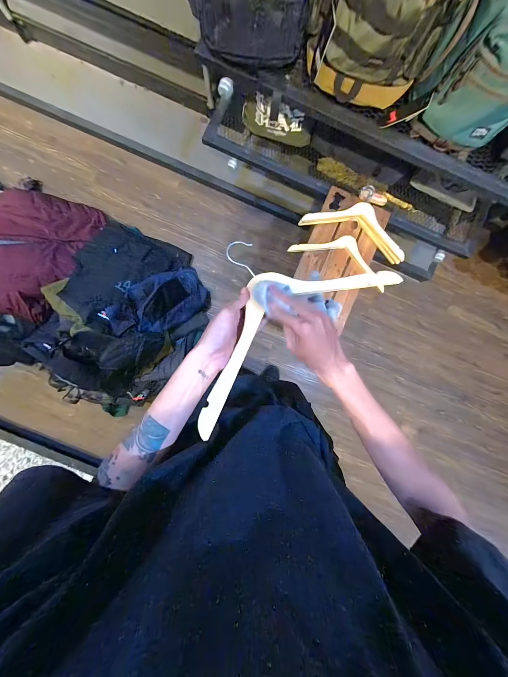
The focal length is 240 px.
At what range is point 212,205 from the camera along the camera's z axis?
1.50m

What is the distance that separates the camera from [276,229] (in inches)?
60.02

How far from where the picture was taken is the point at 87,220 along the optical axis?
1.27 m

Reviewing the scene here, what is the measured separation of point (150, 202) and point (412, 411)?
6.764 ft

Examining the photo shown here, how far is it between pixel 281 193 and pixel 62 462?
200.7cm

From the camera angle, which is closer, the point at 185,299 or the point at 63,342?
the point at 63,342

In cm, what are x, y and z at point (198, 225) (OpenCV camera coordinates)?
(-35.4, -71.9, 153.1)

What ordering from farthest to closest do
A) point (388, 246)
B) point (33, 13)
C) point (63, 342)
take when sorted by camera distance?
point (33, 13) > point (63, 342) > point (388, 246)

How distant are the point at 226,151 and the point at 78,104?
4.274ft

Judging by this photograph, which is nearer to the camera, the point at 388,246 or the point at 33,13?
the point at 388,246

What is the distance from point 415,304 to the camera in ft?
4.83

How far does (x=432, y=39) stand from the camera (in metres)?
0.56

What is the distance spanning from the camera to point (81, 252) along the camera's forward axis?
1.22 m

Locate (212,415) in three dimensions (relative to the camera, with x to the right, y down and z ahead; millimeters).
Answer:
(-62, 114, 358)

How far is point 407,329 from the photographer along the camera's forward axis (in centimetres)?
147.2

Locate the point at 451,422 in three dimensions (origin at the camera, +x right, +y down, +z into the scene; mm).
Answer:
(1189, 505, 1449)

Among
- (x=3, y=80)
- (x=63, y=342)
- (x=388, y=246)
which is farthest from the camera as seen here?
(x=3, y=80)

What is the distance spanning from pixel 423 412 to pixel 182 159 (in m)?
2.24

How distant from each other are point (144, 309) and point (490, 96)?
1369mm

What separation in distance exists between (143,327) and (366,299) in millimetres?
1302

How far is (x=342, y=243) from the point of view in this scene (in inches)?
39.22

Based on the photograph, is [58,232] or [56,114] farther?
[56,114]

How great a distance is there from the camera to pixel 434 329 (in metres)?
1.45
